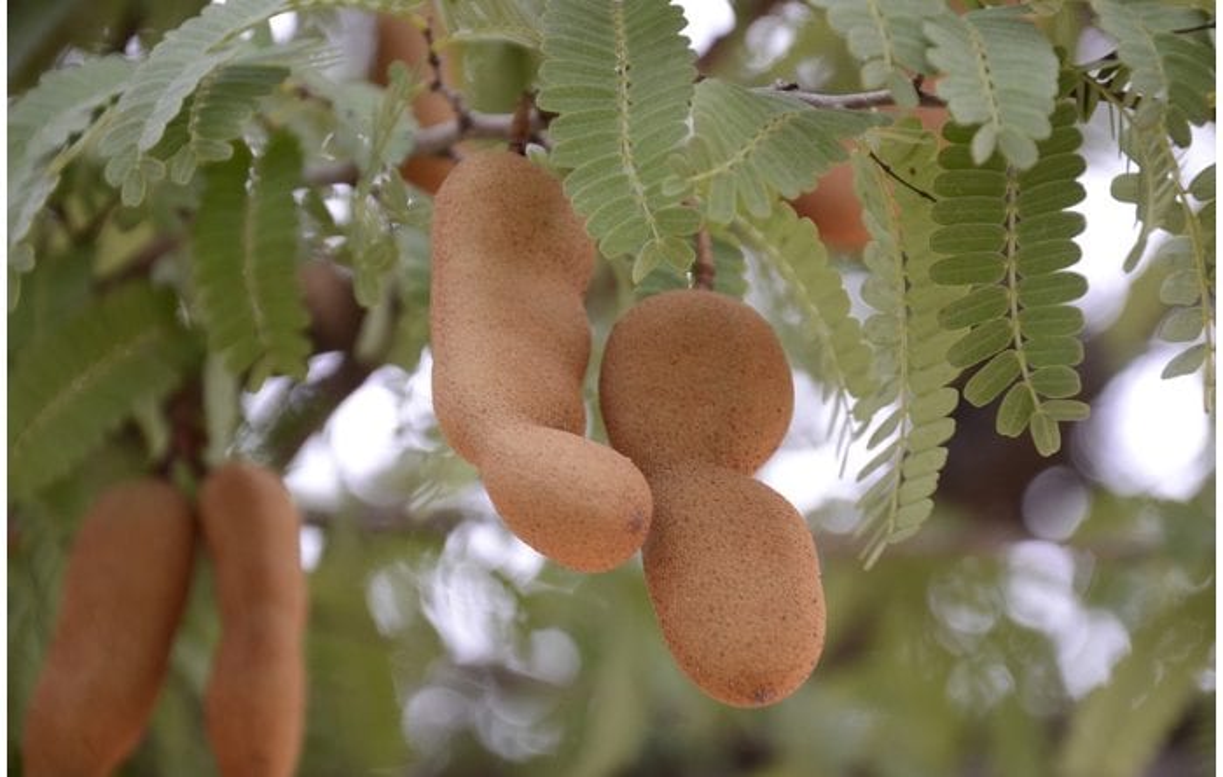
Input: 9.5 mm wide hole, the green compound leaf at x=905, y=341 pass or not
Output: no
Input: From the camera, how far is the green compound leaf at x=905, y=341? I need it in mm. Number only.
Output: 521
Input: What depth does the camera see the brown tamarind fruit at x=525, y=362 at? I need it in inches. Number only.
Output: 18.6
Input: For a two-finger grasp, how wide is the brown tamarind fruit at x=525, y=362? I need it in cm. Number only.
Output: 2.6
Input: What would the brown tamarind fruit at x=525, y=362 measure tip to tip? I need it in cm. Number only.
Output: 7.1
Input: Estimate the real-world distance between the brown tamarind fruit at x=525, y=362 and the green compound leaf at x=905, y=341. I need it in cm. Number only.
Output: 8.4
